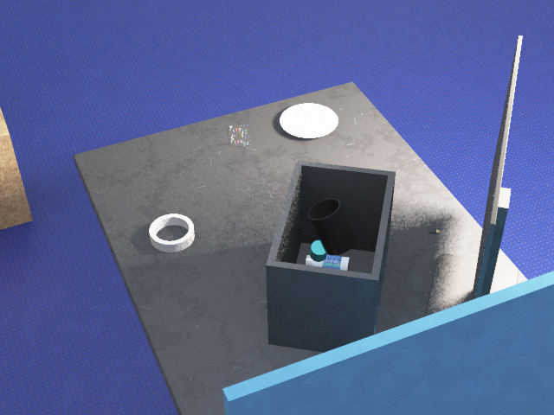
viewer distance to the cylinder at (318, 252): 1.79m
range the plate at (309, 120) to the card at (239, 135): 0.18m
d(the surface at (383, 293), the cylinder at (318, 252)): 0.16m
